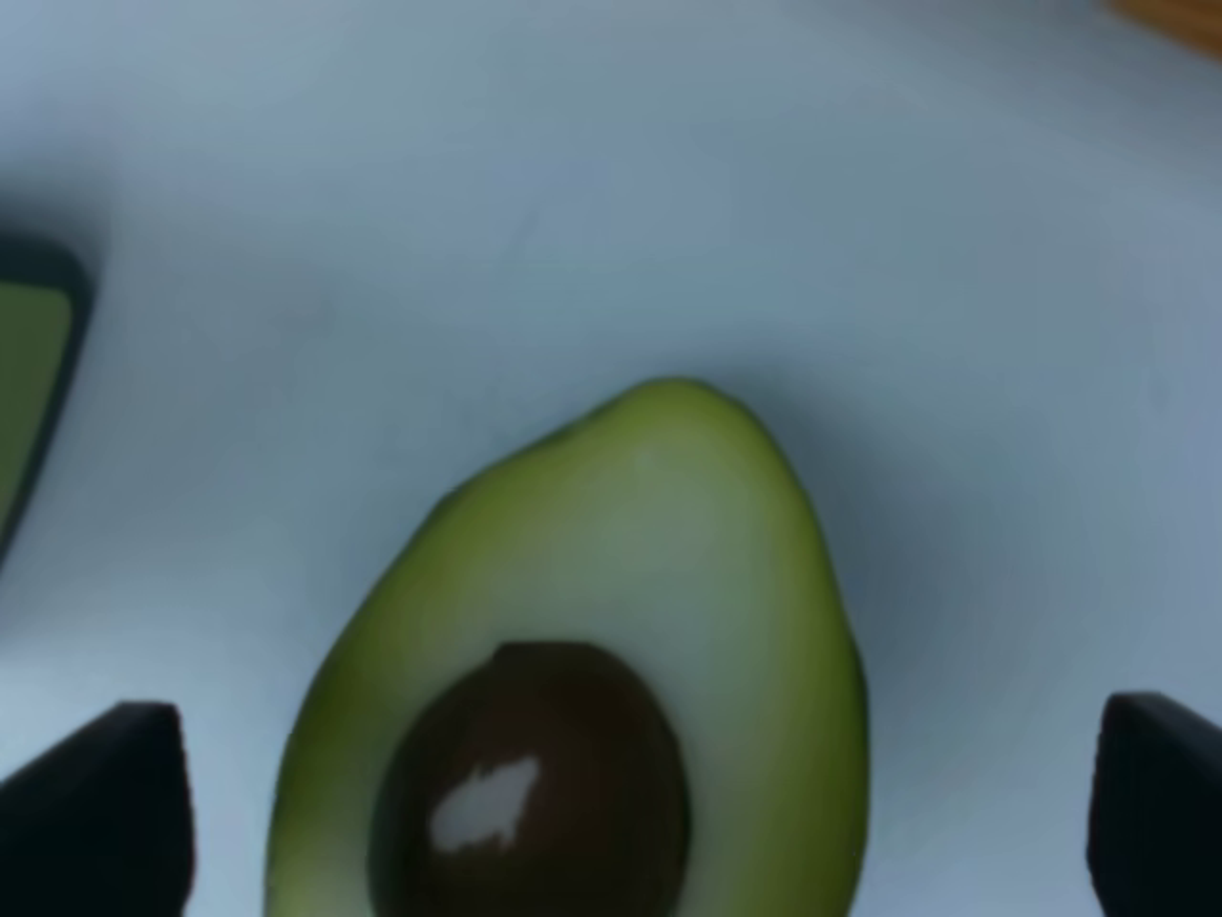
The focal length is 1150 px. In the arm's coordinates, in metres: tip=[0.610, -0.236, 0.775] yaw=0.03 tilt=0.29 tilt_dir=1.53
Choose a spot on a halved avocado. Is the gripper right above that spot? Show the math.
Halved avocado: pixel (592, 669)
Spot straight below the gripper: (653, 751)
Error right in the image ≈ -0.007 m
Error up in the image ≈ 0.008 m
Image right, in the arm's axes = (cos(yaw), sin(yaw)) = (cos(0.03), sin(0.03)) = (1.000, 0.030)
Image up, in the arm's axes = (-sin(yaw), cos(yaw)) = (-0.030, 1.000)
Move = error right × image right + error up × image up = -0.007 × (1.000, 0.030) + 0.008 × (-0.030, 1.000) = (-0.007, 0.008) m
Target = tip + move = (0.610, -0.236) + (-0.007, 0.008) = (0.603, -0.228) m
Distance to move = √((-0.007)² + 0.008²) = 0.011 m
Lined up (within 0.02 m)? 0.011 < 0.02, so yes
